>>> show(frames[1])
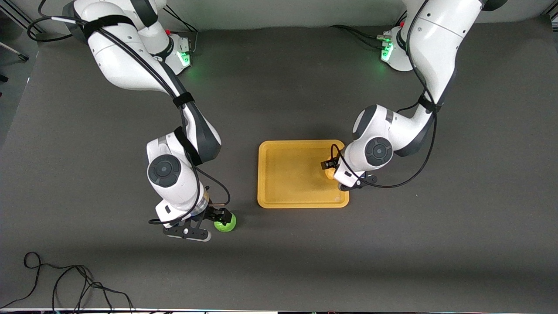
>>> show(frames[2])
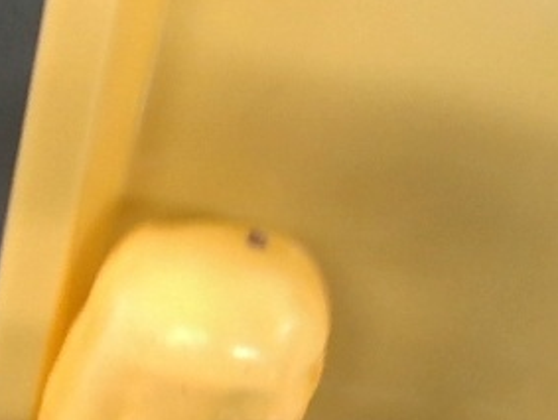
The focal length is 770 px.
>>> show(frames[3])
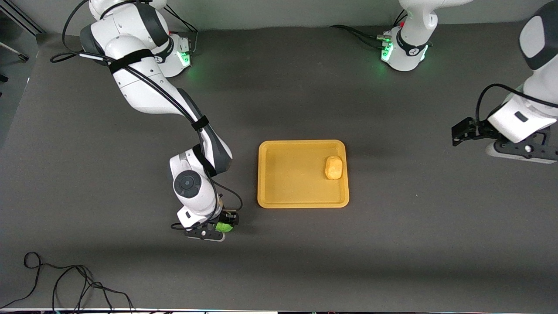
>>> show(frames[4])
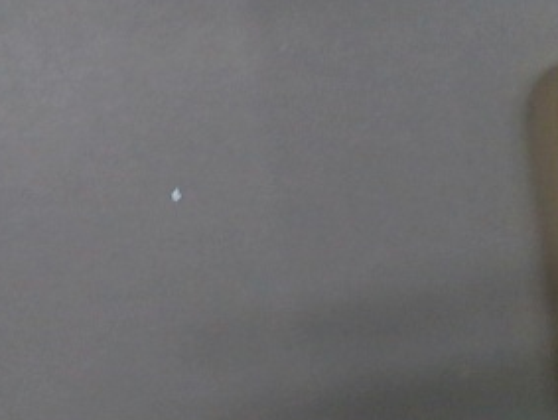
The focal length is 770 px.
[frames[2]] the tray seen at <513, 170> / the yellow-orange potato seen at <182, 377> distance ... 108 millimetres
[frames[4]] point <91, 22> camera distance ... 502 millimetres
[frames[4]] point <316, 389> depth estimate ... 532 millimetres
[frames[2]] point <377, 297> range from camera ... 219 millimetres
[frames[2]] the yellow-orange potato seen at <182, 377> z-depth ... 160 millimetres
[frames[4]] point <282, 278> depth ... 525 millimetres
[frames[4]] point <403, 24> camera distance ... 522 millimetres
